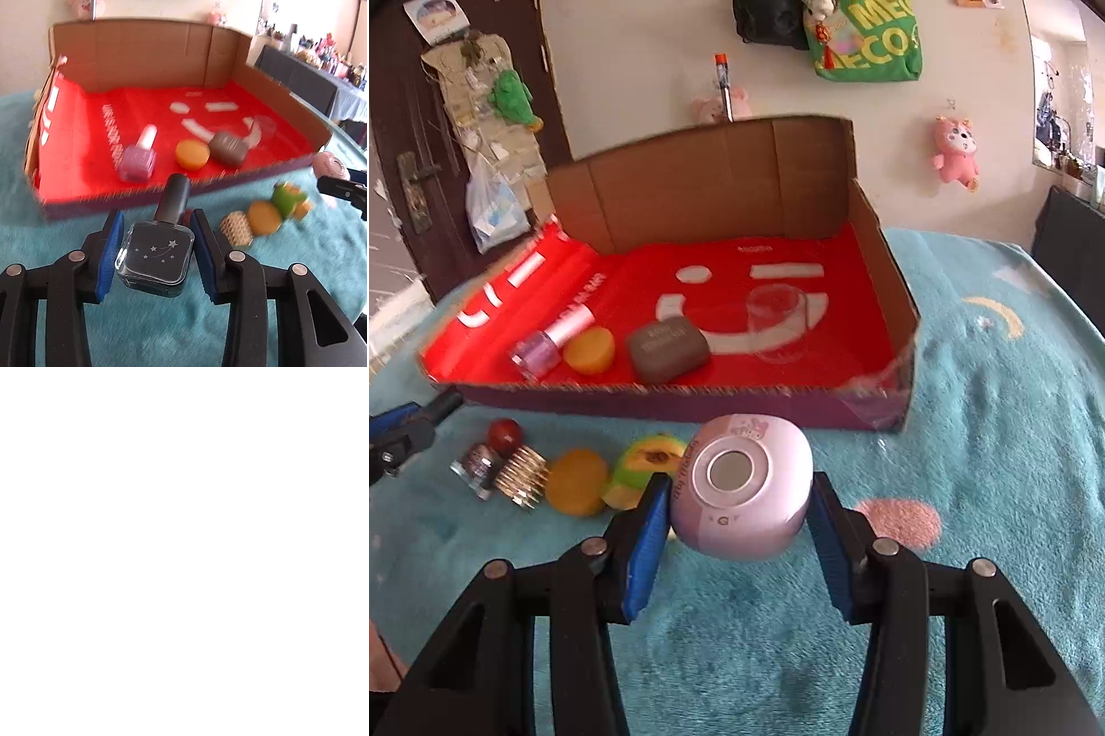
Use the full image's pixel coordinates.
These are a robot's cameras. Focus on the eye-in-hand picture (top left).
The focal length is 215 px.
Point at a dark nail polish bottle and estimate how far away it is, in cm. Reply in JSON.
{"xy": [155, 257], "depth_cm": 9.1}
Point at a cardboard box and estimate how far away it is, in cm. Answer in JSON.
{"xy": [143, 53], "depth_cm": 34.0}
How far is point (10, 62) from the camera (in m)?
0.95
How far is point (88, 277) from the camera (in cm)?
6.8
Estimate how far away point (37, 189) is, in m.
0.14
